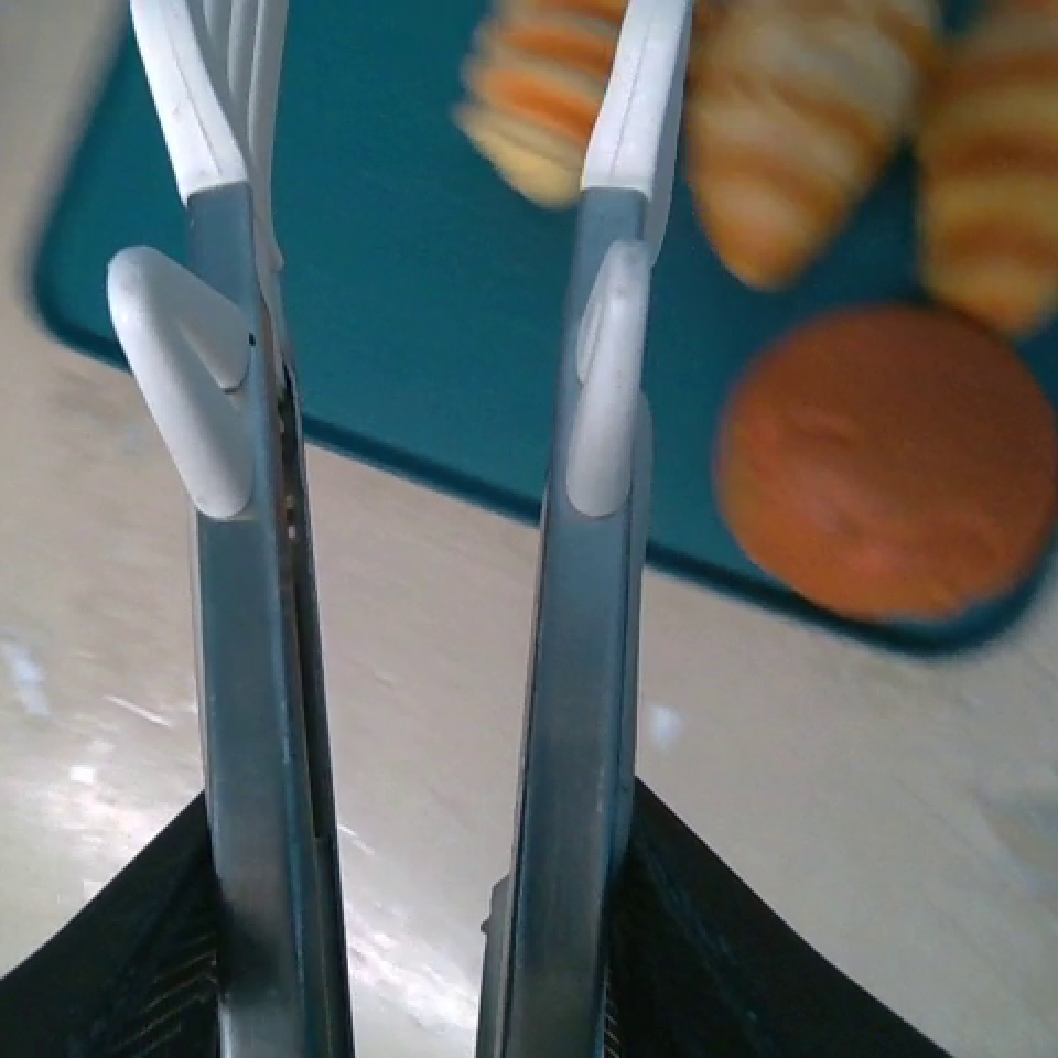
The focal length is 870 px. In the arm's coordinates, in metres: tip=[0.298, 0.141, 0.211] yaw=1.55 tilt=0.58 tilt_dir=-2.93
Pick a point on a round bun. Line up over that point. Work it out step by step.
Round bun: pixel (891, 463)
Where the gripper would land: (514, 662)
Gap right in the picture ≈ 0.107 m
Gap up in the picture ≈ 0.059 m
Picture right, in the arm's axes = (cos(yaw), sin(yaw)) = (cos(1.55), sin(1.55)) = (0.021, 1.000)
Picture up, in the arm's axes = (-sin(yaw), cos(yaw)) = (-1.000, 0.021)
Move = gap right × picture right + gap up × picture up = 0.107 × (0.021, 1.000) + 0.059 × (-1.000, 0.021) = (-0.057, 0.108) m
Goal = tip + move = (0.298, 0.141) + (-0.057, 0.108) = (0.241, 0.249) m
Distance to move = √((-0.057)² + 0.108²) = 0.122 m
Lined up already (within 0.02 m)? 0.122 ≥ 0.02, so no
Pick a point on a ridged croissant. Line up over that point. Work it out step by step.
Ridged croissant: pixel (538, 65)
Where the gripper would land: (514, 662)
Gap right in the picture ≈ 0.013 m
Gap up in the picture ≈ 0.191 m
Picture right, in the arm's axes = (cos(yaw), sin(yaw)) = (cos(1.55), sin(1.55)) = (0.021, 1.000)
Picture up, in the arm's axes = (-sin(yaw), cos(yaw)) = (-1.000, 0.021)
Move = gap right × picture right + gap up × picture up = 0.013 × (0.021, 1.000) + 0.191 × (-1.000, 0.021) = (-0.191, 0.017) m
Goal = tip + move = (0.298, 0.141) + (-0.191, 0.017) = (0.107, 0.158) m
Distance to move = √((-0.191)² + 0.017²) = 0.192 m
Lined up already (within 0.02 m)? 0.192 ≥ 0.02, so no
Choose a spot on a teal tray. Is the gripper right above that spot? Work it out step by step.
Teal tray: pixel (426, 276)
Where the gripper would land: (514, 662)
Gap right in the picture ≈ -0.030 m
Gap up in the picture ≈ 0.139 m
Picture right, in the arm's axes = (cos(yaw), sin(yaw)) = (cos(1.55), sin(1.55)) = (0.021, 1.000)
Picture up, in the arm's axes = (-sin(yaw), cos(yaw)) = (-1.000, 0.021)
Move = gap right × picture right + gap up × picture up = -0.030 × (0.021, 1.000) + 0.139 × (-1.000, 0.021) = (-0.140, -0.027) m
Goal = tip + move = (0.298, 0.141) + (-0.140, -0.027) = (0.158, 0.114) m
Distance to move = √((-0.140)² + (-0.027)²) = 0.143 m
Lined up (within 0.02 m)? 0.143 ≥ 0.02, so no
